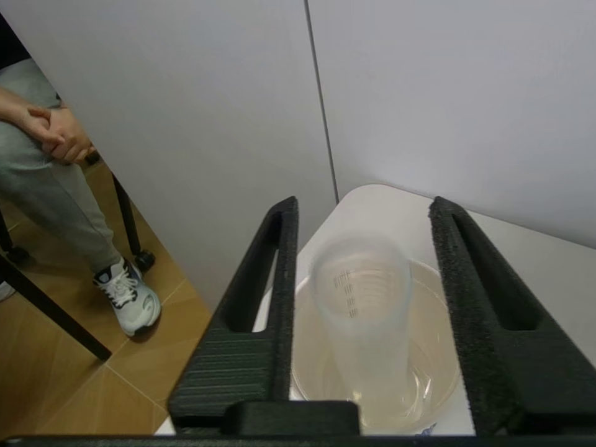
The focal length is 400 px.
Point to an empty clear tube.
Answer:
(365, 310)

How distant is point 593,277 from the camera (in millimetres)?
245

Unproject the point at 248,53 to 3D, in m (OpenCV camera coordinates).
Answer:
(-0.041, -0.143, 0.340)

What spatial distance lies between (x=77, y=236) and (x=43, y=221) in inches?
3.60

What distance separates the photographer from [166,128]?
20.12 inches

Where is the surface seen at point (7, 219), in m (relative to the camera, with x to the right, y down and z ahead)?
(-1.241, -0.018, 1.812)

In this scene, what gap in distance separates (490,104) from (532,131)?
3.1cm

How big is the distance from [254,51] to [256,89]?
0.133ft

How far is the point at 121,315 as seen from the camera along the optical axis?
4.170 ft

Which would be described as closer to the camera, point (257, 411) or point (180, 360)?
point (257, 411)

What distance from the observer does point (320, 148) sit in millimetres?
376

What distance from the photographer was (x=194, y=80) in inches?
16.13

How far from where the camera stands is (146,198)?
2.428 ft

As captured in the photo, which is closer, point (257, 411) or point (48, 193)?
point (257, 411)

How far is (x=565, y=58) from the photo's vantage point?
200mm

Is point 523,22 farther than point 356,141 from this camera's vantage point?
No

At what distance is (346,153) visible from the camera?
0.357 meters

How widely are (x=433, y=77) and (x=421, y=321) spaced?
16.5 centimetres

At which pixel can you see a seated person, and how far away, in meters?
[25,143], 0.951 meters
